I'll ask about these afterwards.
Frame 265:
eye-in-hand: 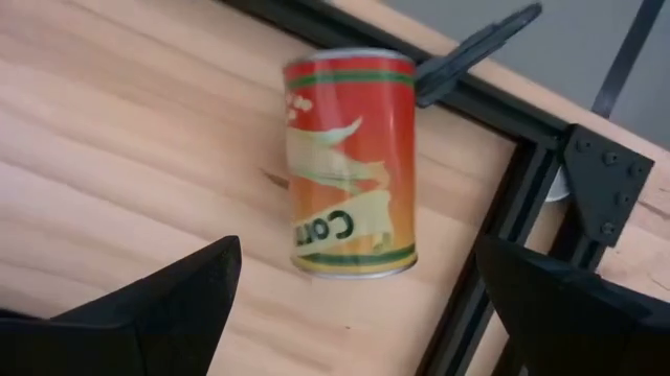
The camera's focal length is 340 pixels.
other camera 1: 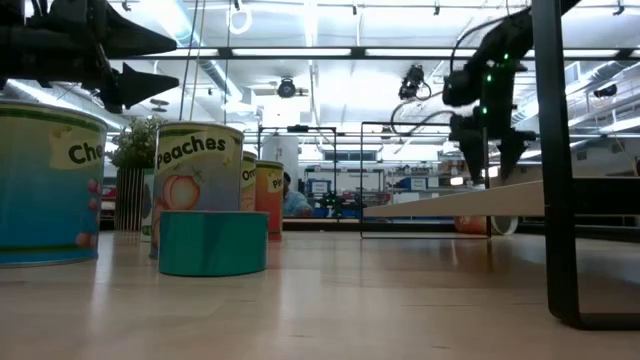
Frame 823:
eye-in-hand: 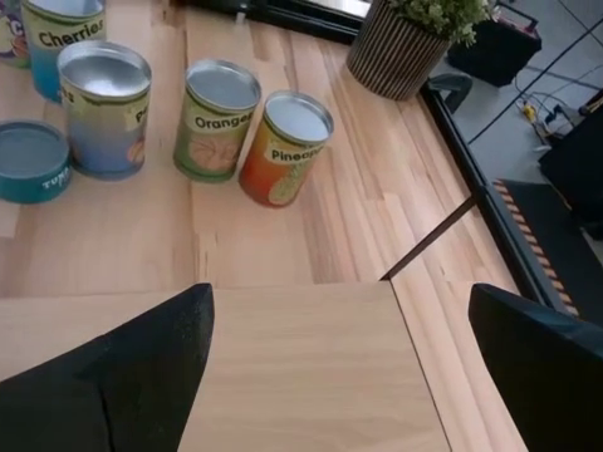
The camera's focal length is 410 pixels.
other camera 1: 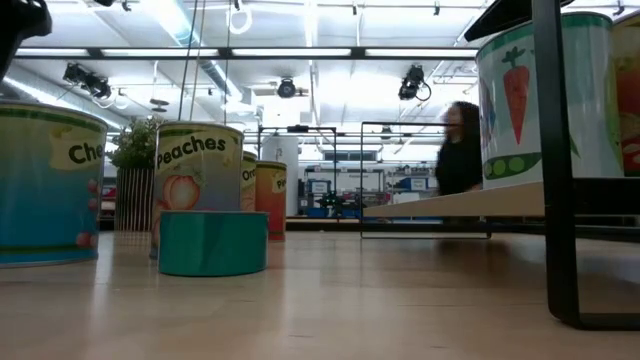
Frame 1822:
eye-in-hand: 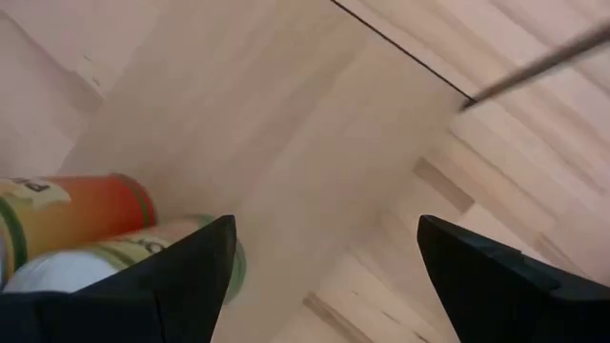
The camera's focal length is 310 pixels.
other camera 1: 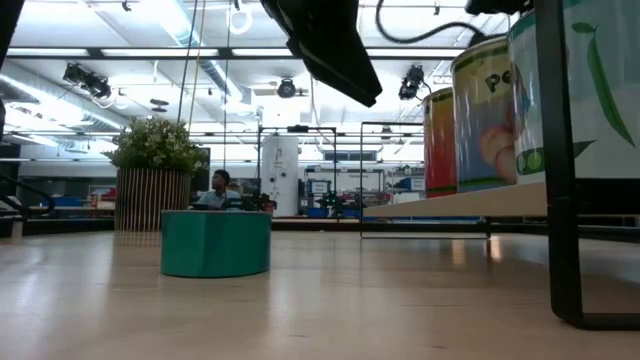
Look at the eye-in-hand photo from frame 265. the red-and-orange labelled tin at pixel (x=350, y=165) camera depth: 144mm.
